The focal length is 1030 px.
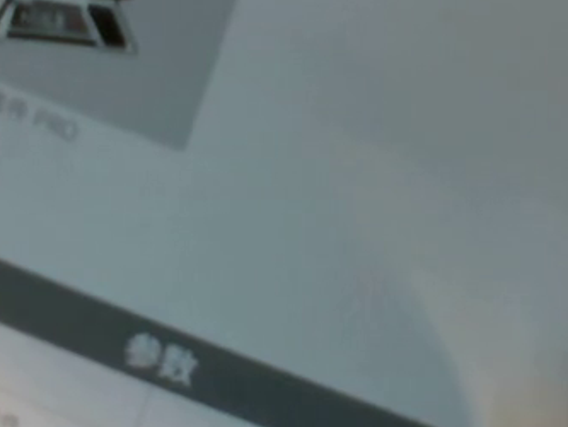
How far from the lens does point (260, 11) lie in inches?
5.07

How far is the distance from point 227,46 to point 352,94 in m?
0.02

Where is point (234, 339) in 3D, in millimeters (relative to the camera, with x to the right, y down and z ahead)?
(-6, 16, 132)

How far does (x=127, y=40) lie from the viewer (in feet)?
0.43

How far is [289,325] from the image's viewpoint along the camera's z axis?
13.0cm

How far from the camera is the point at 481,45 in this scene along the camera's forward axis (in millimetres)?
125

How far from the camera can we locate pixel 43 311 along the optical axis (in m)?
0.14

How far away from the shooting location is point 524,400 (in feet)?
0.42

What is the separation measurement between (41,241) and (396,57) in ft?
0.17

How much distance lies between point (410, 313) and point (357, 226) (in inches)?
0.50

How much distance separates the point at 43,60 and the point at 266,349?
47 millimetres

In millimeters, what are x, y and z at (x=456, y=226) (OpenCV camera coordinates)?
(21, 2, 127)

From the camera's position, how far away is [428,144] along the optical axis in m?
0.13

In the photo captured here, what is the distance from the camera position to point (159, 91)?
132 mm

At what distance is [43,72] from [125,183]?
1.8 centimetres

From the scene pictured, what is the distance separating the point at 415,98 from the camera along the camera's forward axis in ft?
0.42

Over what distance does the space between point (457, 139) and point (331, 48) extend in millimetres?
19

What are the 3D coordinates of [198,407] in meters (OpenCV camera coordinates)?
(-0.011, 0.025, 0.133)
